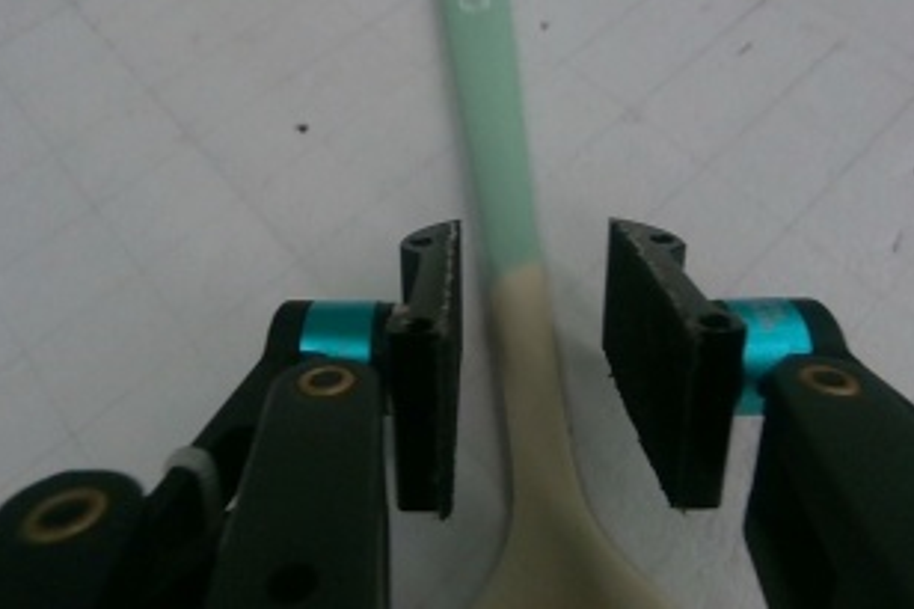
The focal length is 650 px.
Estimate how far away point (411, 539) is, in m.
0.098
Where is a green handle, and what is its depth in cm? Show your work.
Position in the image: (476, 4)
Edge pixels: (457, 90), (519, 81)
Apparent size = sqrt((519 - 457)^2 + (90 - 81)^2) = 63 px
Physical size: about 1.4 cm
Depth = focal length * physical size / apparent size = 650 * 1.4 / 63 = 14.4 cm
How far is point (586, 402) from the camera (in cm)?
10.7
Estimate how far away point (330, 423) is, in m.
0.062
